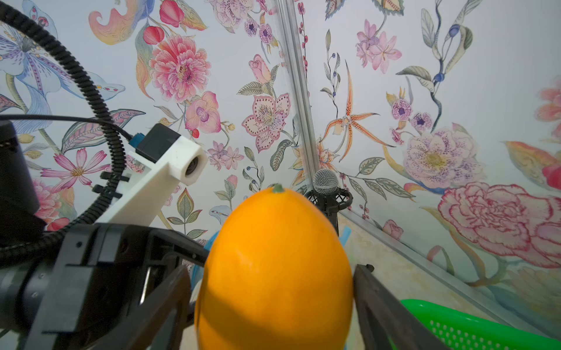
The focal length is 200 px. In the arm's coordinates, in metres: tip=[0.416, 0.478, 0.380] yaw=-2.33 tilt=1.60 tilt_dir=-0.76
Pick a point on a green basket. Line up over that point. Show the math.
Green basket: at (466, 332)
Spot straight below the gripper: (275, 279)
Gap right in the image ≈ 0.198 m
Gap up in the image ≈ 0.087 m (measured in the arm's xy plane; from this camera angle, the point appears below the landing spot)
Image right, in the arm's axes = (cos(yaw), sin(yaw)) = (cos(-2.33), sin(-2.33)) = (-0.688, -0.725)
Image up, in the arm's axes = (-sin(yaw), cos(yaw)) = (0.725, -0.688)
Move = gap right × image right + gap up × image up = 0.198 × (-0.688, -0.725) + 0.087 × (0.725, -0.688) = (-0.073, -0.203) m
New position = tip + move = (0.416, 0.478) + (-0.073, -0.203) = (0.343, 0.275) m
Length of the move = √((-0.073)² + (-0.203)²) = 0.216 m
Lined up already (within 0.02 m)? 0.216 ≥ 0.02, so no
